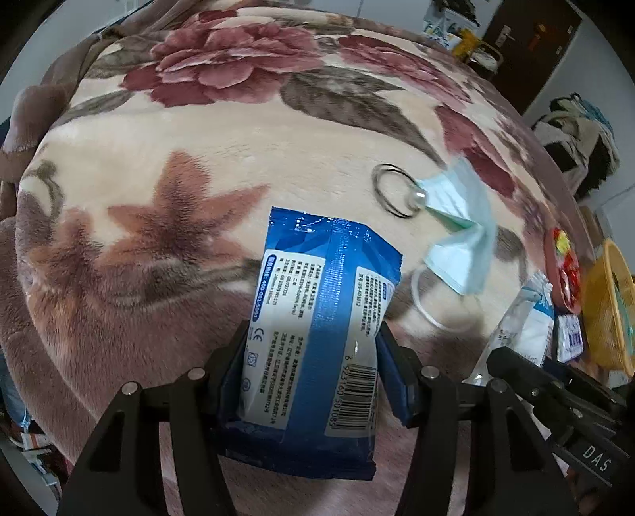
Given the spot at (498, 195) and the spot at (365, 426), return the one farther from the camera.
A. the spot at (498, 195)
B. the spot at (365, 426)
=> A
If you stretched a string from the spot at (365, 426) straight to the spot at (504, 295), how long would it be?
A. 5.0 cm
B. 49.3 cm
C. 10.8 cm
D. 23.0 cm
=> D
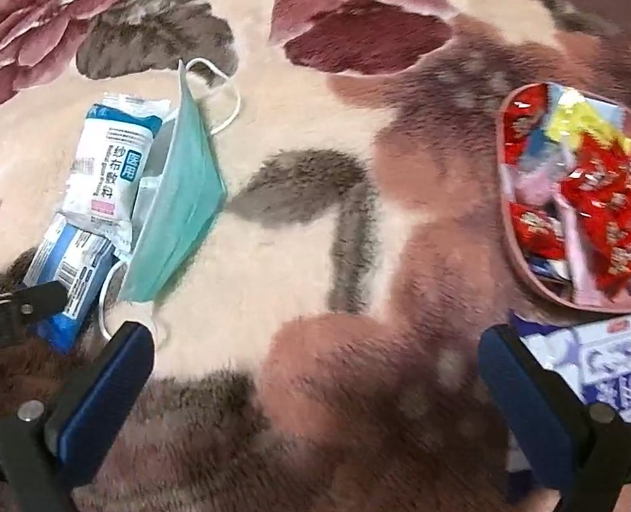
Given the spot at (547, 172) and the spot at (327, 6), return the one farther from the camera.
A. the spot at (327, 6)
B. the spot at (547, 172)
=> A
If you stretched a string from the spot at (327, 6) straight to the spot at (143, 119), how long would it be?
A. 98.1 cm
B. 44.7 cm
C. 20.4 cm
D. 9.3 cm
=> C
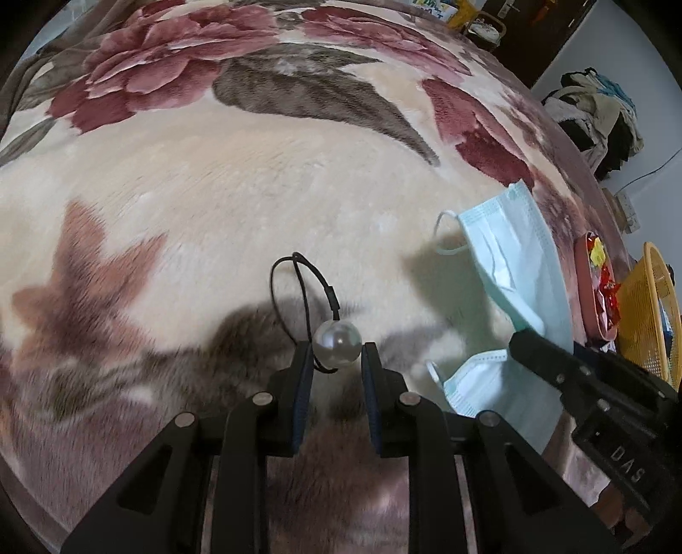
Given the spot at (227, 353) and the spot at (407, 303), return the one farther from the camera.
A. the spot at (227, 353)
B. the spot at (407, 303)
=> B
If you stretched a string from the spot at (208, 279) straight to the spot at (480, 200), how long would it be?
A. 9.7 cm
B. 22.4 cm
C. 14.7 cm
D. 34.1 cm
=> B
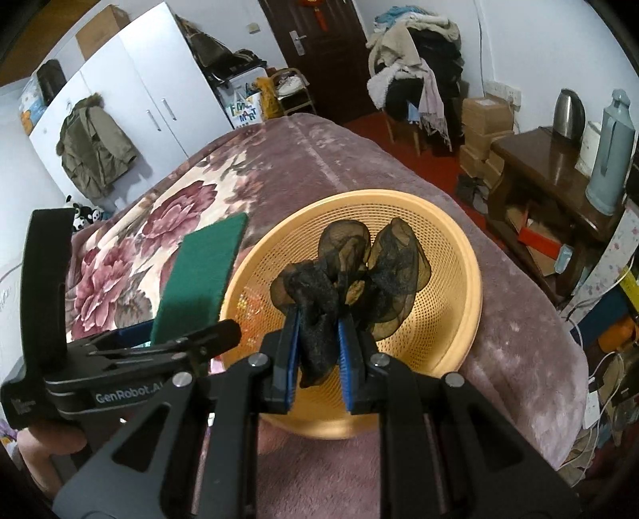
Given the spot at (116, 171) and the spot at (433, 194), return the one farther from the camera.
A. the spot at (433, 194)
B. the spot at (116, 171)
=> B
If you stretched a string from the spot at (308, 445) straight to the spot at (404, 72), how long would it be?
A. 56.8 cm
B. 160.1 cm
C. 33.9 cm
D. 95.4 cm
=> B
